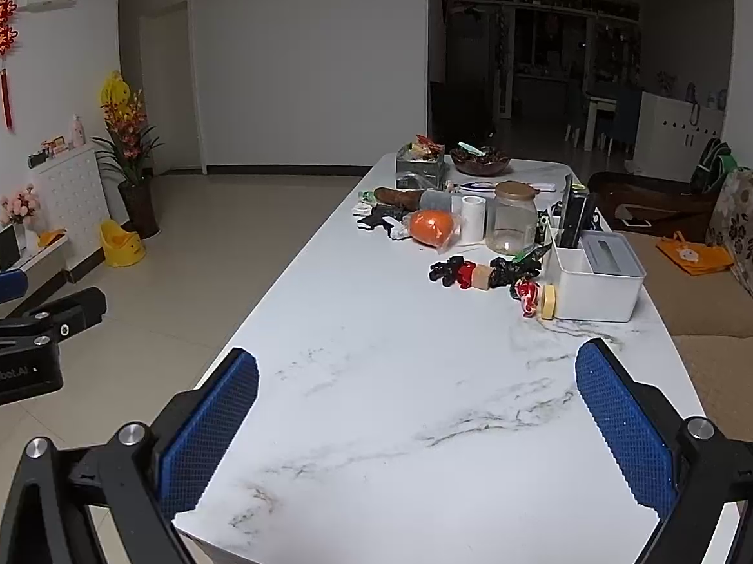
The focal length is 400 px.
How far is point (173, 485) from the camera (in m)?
0.064
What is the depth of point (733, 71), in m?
1.704
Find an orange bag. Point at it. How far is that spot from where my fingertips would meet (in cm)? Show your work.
Where the fingertips would meet: at (421, 349), depth ≈ 12.9 cm
Orange bag: at (432, 226), depth ≈ 90.3 cm
Ahead = object depth − fingertip depth = 90.3 − 12.9 = 77.4 cm
Right of the fingertips ≈ 3.2 cm
Down from the fingertips ≈ -6.7 cm
Total distance = √(ahead² + right² + down²) = √(77.4² + 3.2² + (-6.7)²) = 77.8 cm
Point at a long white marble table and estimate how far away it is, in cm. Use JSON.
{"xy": [414, 405], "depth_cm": 52.2}
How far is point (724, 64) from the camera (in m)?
2.885
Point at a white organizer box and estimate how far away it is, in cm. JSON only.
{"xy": [597, 279], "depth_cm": 63.6}
